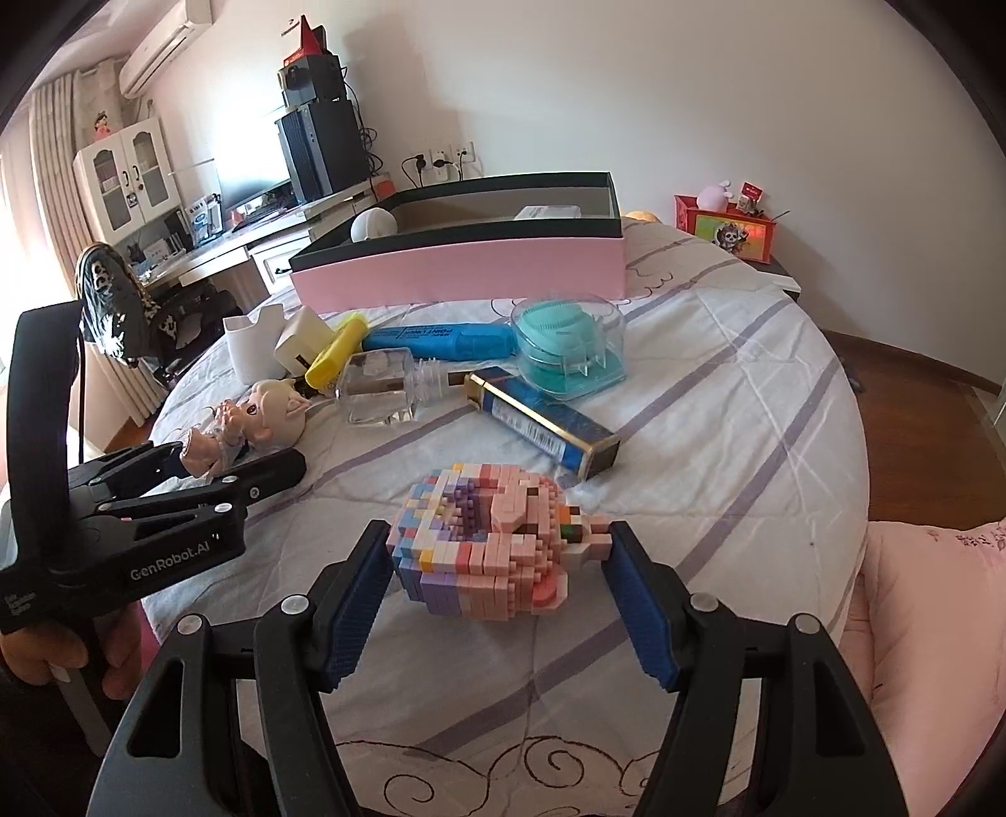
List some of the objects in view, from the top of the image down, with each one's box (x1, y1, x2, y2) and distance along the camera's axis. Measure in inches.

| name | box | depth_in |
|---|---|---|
| red toy box | [675, 195, 776, 263] | 37.8 |
| white ball | [351, 207, 398, 243] | 11.7 |
| pink box | [291, 238, 626, 314] | 10.2 |
| yellow highlighter marker | [304, 313, 369, 397] | 7.5 |
| blue highlighter marker | [362, 323, 517, 361] | 8.6 |
| clear glass bottle | [336, 348, 467, 424] | 7.9 |
| small doll figurine | [237, 380, 311, 449] | 6.9 |

